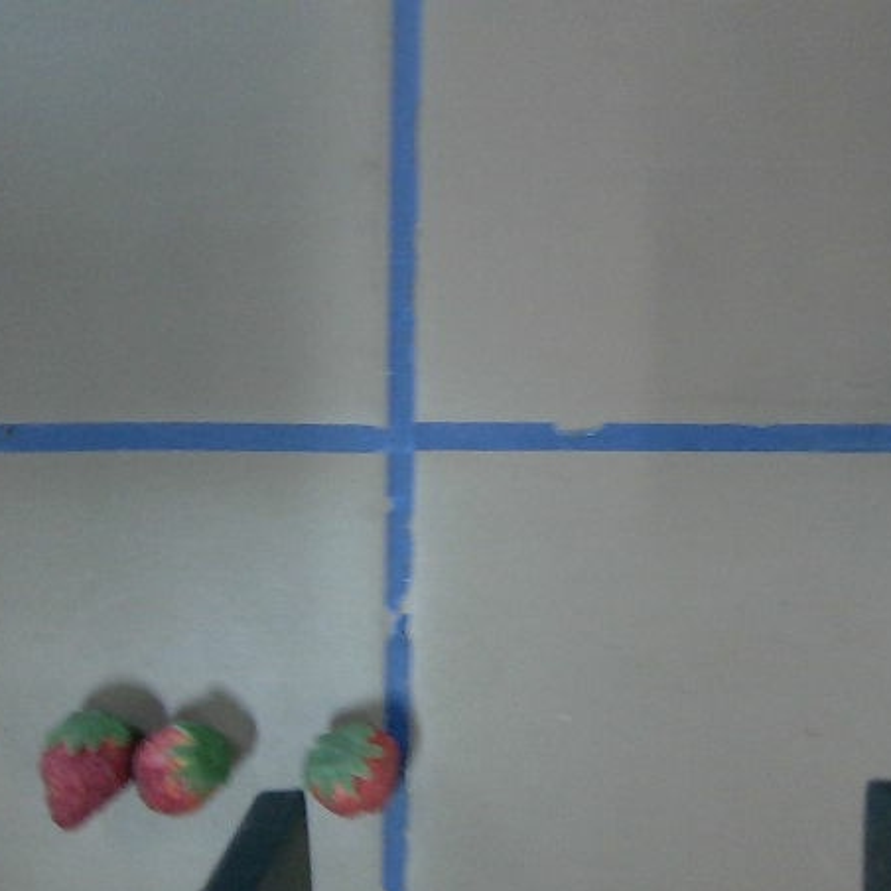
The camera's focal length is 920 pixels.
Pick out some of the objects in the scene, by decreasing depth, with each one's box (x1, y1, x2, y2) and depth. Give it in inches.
- red strawberry: [132, 721, 233, 814], 12.2 in
- red strawberry: [306, 721, 400, 816], 12.1 in
- red strawberry: [39, 710, 136, 830], 12.1 in

